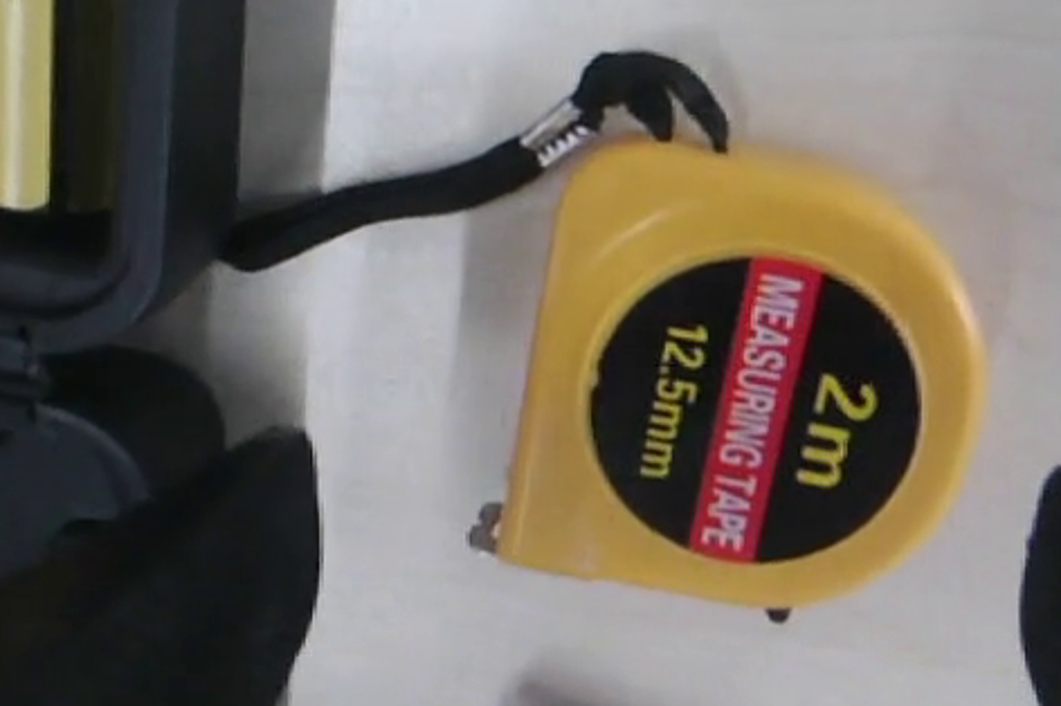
> How far does the camera sit from the tape measure? Report lengths in cm. Round it. Don't use digits.
fourteen centimetres
> What's the grasp width for the tape measure? Report lengths in cm. Round it. Don't use digits.
six centimetres
